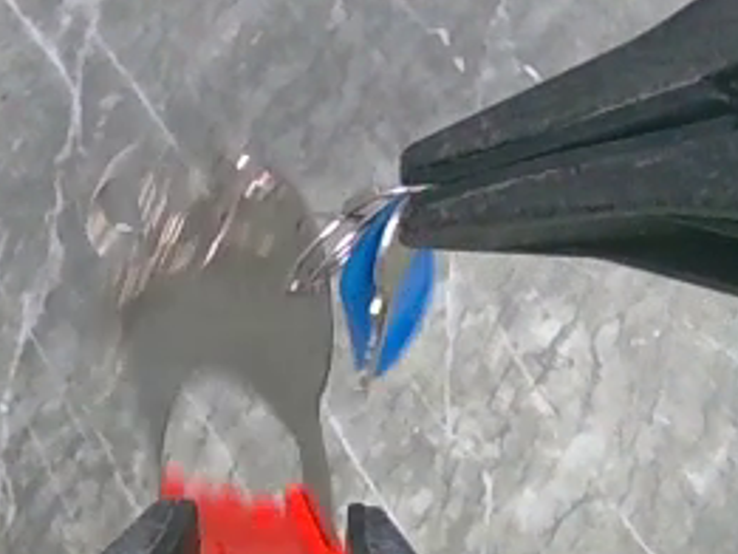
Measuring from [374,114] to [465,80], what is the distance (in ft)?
0.15

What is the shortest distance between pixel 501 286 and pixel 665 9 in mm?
177

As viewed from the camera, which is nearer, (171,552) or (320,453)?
(171,552)

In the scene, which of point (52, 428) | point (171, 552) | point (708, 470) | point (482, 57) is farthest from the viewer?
point (482, 57)

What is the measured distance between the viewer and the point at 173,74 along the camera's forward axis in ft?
1.42

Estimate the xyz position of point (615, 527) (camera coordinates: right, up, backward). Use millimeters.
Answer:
(86, -87, -384)

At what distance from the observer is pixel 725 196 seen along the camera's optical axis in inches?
4.72

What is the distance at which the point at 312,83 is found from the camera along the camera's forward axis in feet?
1.46

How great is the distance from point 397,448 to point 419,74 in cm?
16.4

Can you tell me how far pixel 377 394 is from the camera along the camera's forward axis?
0.39 meters

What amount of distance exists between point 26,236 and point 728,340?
0.872 ft

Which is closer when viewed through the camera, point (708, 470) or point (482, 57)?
point (708, 470)

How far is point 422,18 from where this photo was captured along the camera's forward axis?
0.48 m

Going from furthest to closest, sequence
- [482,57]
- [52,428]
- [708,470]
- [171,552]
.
1. [482,57]
2. [708,470]
3. [52,428]
4. [171,552]

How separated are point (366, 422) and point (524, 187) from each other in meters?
0.25

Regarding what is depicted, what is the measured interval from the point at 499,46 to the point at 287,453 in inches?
8.20

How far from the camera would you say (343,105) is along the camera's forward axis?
1.458ft

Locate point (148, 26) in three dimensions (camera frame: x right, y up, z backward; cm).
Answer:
(-8.6, 9.6, -44.0)

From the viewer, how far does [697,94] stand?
0.12m

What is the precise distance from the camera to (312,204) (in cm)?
41.8

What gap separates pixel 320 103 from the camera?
44.2cm

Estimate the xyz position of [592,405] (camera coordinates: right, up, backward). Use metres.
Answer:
(0.081, -0.047, -0.406)
